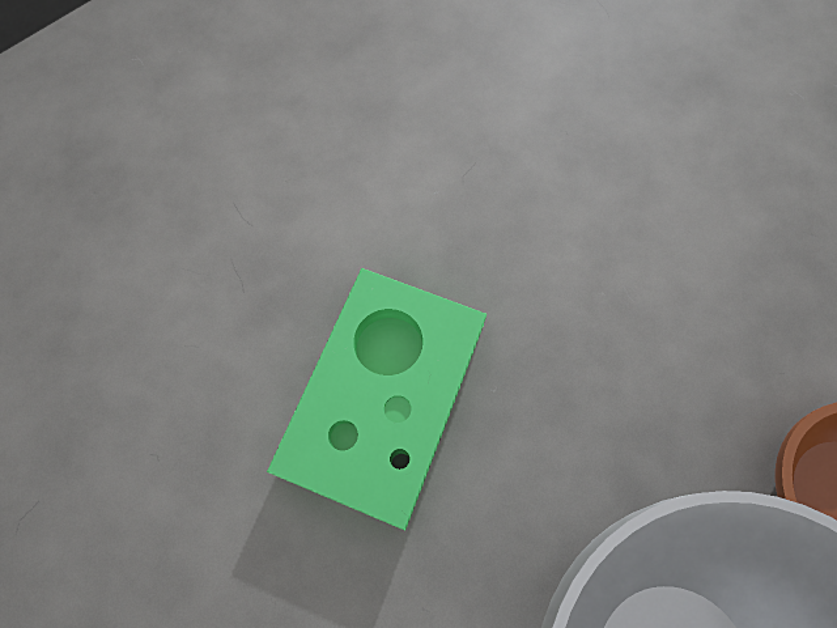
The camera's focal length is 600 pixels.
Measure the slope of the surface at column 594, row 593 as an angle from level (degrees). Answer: 49
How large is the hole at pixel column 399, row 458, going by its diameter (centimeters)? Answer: 1.0
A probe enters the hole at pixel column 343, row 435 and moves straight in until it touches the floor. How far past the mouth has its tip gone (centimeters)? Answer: 1.0
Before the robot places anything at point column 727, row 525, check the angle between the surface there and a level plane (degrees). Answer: 68
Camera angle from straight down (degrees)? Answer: 19
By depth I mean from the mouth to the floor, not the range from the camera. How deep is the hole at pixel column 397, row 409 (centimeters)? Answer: 0.3
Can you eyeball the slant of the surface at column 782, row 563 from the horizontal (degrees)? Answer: 62
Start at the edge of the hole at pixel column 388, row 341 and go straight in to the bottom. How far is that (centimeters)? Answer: 1.6
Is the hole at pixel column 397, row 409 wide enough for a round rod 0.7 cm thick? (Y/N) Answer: Y
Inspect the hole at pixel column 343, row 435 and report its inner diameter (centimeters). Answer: 1.6
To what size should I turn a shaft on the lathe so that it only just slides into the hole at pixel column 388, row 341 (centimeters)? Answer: 3.8
